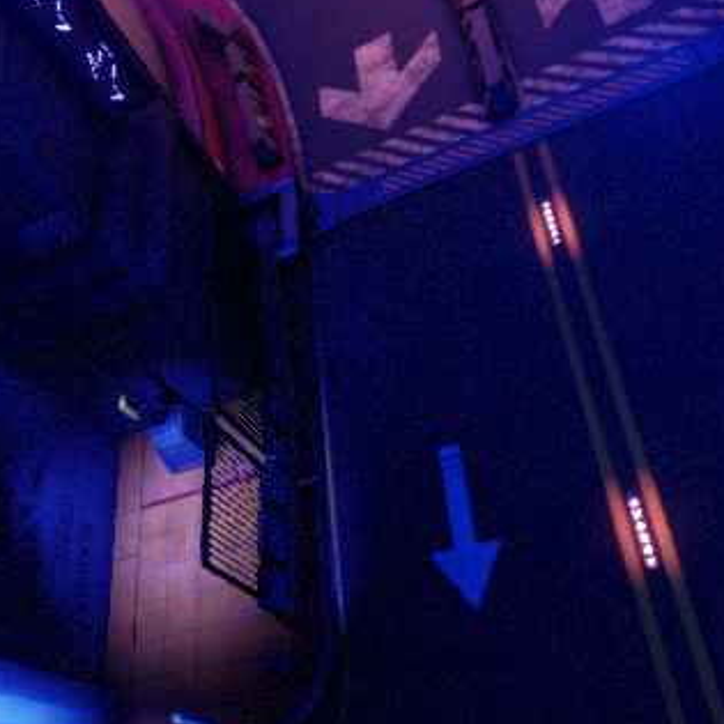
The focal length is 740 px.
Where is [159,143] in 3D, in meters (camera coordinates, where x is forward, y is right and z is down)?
(13.68, -3.69, -3.80)

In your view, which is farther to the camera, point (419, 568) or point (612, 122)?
point (612, 122)

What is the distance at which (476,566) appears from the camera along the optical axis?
37.7ft

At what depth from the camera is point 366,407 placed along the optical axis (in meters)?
14.0

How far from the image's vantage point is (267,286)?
1534cm

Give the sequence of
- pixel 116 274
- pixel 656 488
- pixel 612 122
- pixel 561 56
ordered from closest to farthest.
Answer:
pixel 656 488 < pixel 116 274 < pixel 612 122 < pixel 561 56

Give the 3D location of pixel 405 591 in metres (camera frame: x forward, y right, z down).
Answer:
(11.67, 0.70, 3.77)

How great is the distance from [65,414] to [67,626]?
4.25 m

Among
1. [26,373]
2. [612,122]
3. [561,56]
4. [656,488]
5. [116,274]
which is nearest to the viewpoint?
[656,488]

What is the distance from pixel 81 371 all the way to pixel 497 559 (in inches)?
330

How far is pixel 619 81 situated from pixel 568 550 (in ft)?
31.0

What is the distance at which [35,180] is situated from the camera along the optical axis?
35.8 ft

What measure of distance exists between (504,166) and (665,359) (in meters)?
5.57

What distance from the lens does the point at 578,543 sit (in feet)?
36.6

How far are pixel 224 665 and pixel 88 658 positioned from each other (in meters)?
2.70

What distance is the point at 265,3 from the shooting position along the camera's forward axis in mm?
23076

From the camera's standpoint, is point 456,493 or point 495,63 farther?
point 495,63

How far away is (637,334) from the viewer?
12.8 meters

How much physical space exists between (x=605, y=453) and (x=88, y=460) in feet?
31.7

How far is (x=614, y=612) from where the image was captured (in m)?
10.4

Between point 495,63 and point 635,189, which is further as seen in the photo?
point 495,63

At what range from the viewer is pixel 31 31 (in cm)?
1192

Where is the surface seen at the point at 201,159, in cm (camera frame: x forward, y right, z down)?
(1670, -359, -427)
